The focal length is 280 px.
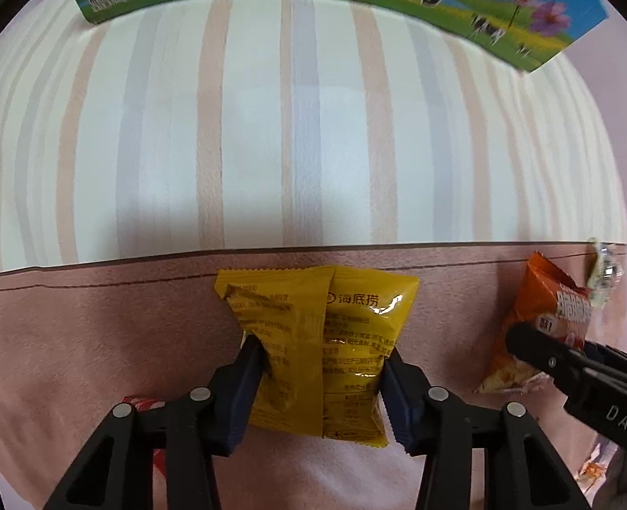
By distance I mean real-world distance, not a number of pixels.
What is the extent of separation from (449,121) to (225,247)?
15.8 cm

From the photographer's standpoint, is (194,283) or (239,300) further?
(194,283)

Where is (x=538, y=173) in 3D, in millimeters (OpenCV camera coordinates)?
(191, -72, 168)

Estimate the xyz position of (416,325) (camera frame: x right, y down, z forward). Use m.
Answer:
(0.062, 0.042, 0.154)

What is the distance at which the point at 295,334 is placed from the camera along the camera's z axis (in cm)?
10.1

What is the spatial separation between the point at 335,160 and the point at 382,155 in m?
0.027

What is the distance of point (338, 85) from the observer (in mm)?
136

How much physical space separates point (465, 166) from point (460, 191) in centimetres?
1.8

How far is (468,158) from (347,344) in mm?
142

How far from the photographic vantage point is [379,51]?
0.138m

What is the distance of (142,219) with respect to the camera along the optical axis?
0.127 metres

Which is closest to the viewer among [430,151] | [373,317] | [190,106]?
[373,317]

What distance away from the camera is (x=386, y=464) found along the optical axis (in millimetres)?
149

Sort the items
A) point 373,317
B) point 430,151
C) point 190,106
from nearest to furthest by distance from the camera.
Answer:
1. point 373,317
2. point 190,106
3. point 430,151

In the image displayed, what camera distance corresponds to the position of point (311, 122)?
0.136 meters

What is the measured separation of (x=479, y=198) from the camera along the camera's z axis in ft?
0.509

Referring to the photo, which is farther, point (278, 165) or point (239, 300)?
point (278, 165)

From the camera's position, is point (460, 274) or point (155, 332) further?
point (460, 274)

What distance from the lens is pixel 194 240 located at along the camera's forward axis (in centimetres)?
13.3

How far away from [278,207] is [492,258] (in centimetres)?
14.4

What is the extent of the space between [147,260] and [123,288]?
0.024 m

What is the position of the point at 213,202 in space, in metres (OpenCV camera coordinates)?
(-0.051, -0.027, 0.133)

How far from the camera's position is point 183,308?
0.135 m
